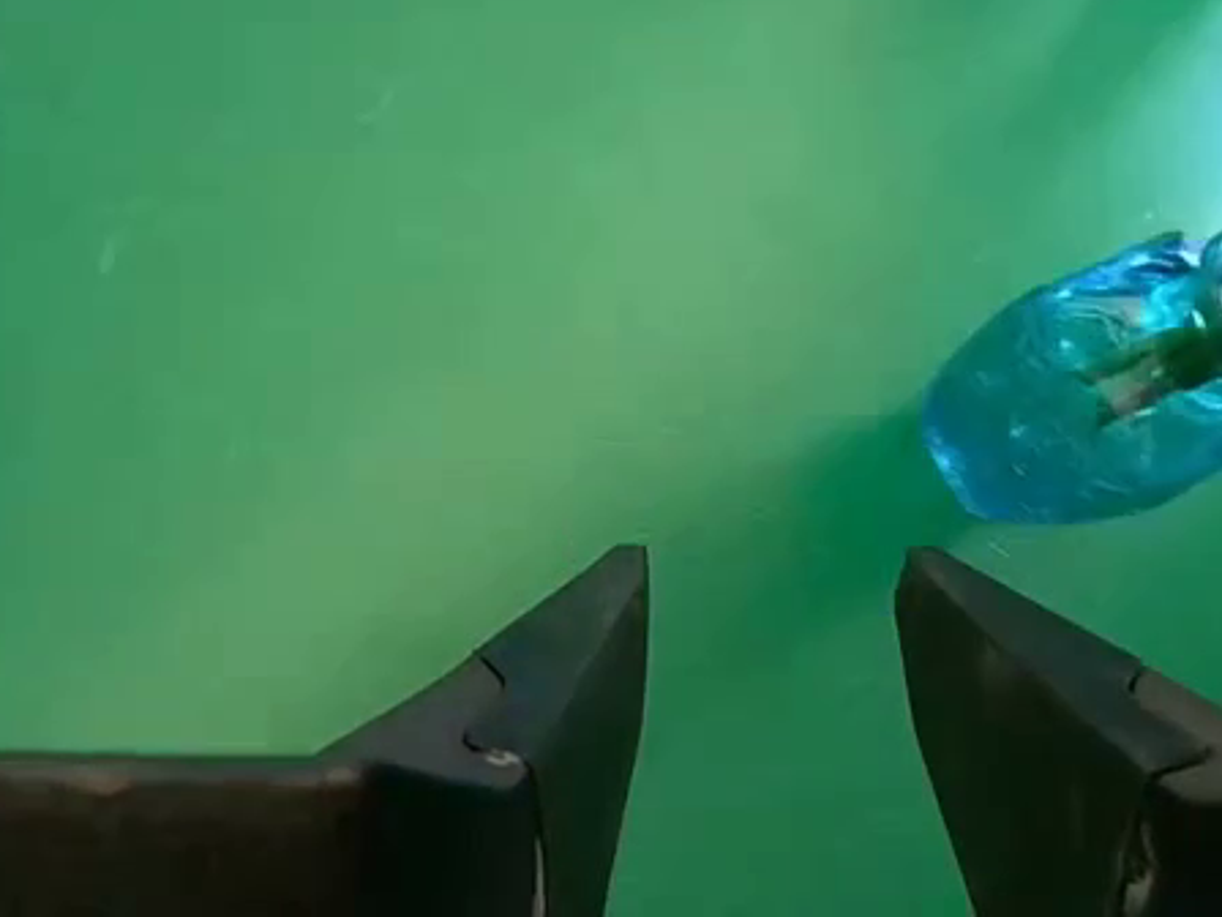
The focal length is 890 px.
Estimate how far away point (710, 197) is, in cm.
32.5
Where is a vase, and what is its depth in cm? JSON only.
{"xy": [1070, 440], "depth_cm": 24.8}
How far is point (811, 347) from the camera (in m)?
0.320
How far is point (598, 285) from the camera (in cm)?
30.2
